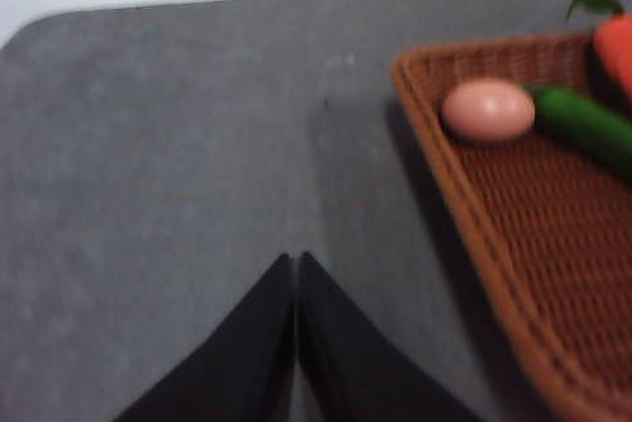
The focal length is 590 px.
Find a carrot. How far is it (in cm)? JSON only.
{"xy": [628, 42], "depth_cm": 38.8}
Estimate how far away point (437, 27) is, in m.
0.61
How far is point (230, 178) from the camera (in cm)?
41.8
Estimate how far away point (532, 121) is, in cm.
39.7
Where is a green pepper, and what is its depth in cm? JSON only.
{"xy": [570, 117], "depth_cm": 38.1}
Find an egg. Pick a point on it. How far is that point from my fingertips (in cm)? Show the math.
Where the fingertips would meet: pixel (301, 269), depth: about 12.3 cm
Egg: pixel (487, 111), depth: about 38.9 cm
Ahead = object depth - fingertip depth = 38.9 - 12.3 = 26.6 cm
Right of the fingertips: about 12.5 cm
Down from the fingertips: about -4.1 cm
Straight-line distance = sqrt(ahead^2 + right^2 + down^2) = sqrt(26.6^2 + 12.5^2 + (-4.1)^2) = 29.7 cm
